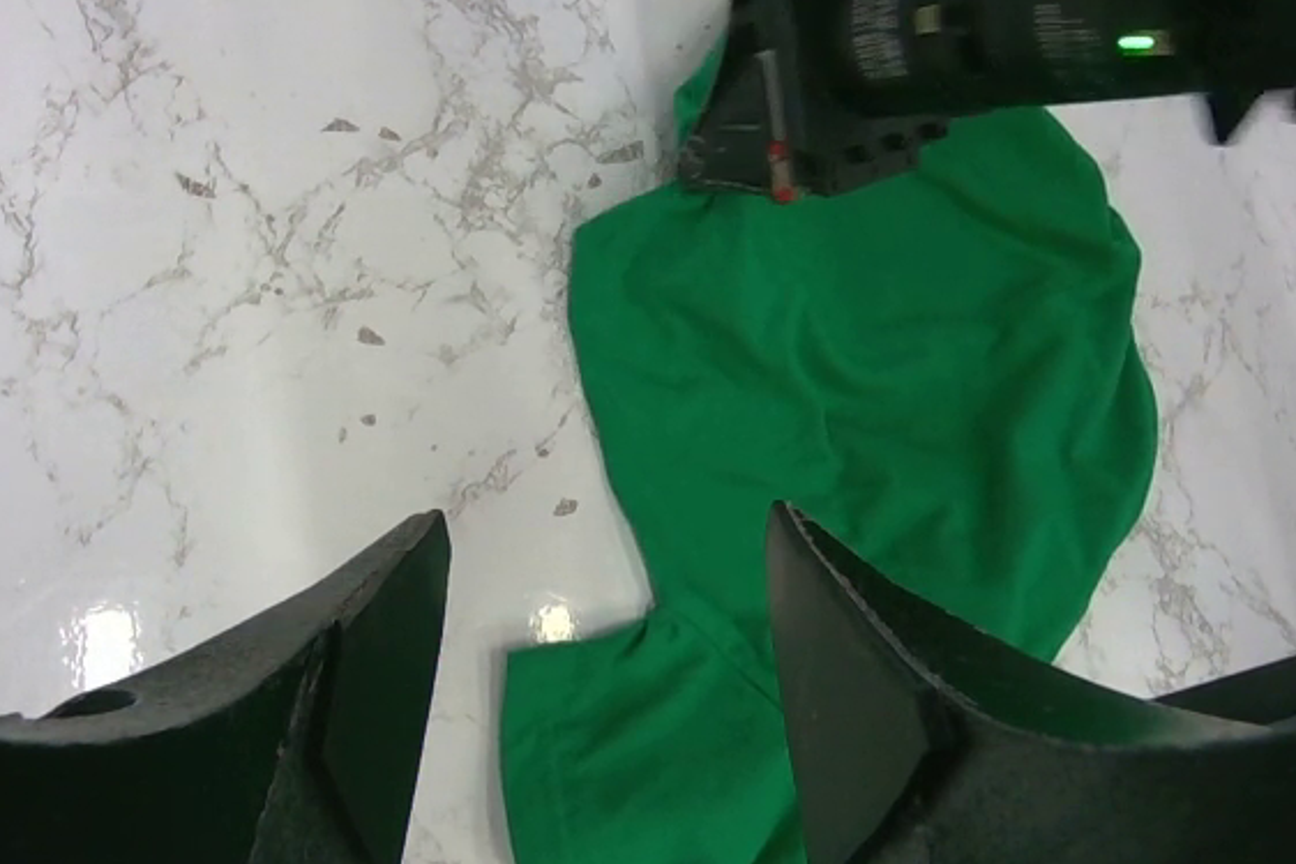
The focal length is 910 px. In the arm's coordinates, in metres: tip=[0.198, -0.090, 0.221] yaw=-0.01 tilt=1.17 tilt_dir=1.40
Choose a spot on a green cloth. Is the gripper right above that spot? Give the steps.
Green cloth: pixel (900, 358)
Where the gripper would land: (417, 609)
Offset right in the picture ≈ 0.230 m
Offset up in the picture ≈ 0.124 m
Picture right, in the arm's axes = (cos(yaw), sin(yaw)) = (cos(-0.01), sin(-0.01)) = (1.000, -0.010)
Picture up, in the arm's axes = (-sin(yaw), cos(yaw)) = (0.010, 1.000)
Move = offset right * picture right + offset up * picture up = 0.230 * (1.000, -0.010) + 0.124 * (0.010, 1.000) = (0.231, 0.122) m
New position = tip + move = (0.198, -0.090) + (0.231, 0.122) = (0.429, 0.032) m
Length of the move = sqrt(0.231^2 + 0.122^2) = 0.261 m
Lined up (within 0.02 m)? 0.261 >= 0.02, so no
